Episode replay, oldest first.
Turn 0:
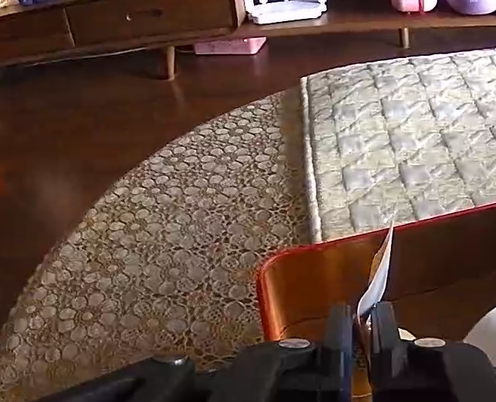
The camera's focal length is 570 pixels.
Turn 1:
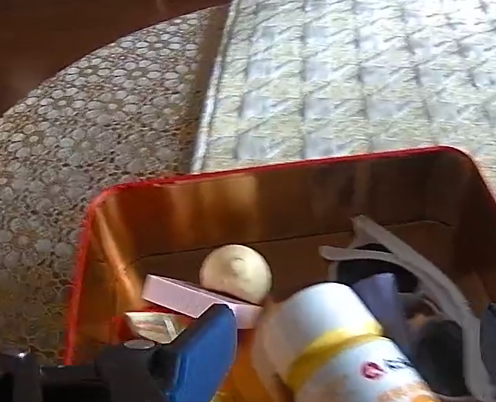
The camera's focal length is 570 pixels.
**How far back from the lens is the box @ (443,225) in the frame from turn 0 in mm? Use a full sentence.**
The z-distance from the camera to the box @ (443,225) in the frame from turn 0 is 274 millimetres.

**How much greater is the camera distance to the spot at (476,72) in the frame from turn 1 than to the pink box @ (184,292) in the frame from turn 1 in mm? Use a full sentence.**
The front-to-back separation from the pink box @ (184,292) in the frame from turn 1 back to the spot at (476,72) in the frame from turn 1 is 165 millimetres.

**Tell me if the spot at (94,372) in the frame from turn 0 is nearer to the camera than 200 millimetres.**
No.

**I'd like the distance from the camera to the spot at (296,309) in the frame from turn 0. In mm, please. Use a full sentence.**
The spot at (296,309) in the frame from turn 0 lies at roughly 294 millimetres from the camera.

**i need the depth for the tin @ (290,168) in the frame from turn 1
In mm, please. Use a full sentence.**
Measured from the camera, the tin @ (290,168) in the frame from turn 1 is 261 millimetres away.

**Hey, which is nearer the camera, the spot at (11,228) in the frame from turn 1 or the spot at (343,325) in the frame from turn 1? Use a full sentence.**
Weighing the spot at (11,228) in the frame from turn 1 against the spot at (343,325) in the frame from turn 1 for camera distance, the nearer is the spot at (343,325) in the frame from turn 1.

